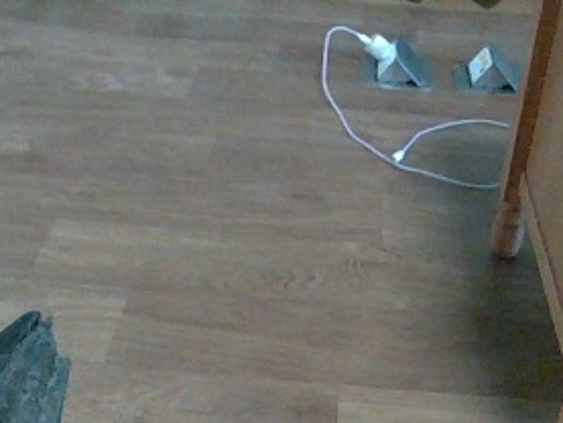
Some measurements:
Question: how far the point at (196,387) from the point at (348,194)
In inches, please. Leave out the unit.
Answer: 14.9

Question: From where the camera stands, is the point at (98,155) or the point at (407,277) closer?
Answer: point at (407,277)

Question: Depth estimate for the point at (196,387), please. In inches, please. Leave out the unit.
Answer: 32.3

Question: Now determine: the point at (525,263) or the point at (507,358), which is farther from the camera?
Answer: point at (525,263)

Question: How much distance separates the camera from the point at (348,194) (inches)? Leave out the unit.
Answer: 42.9

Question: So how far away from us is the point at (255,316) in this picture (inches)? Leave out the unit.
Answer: 35.7

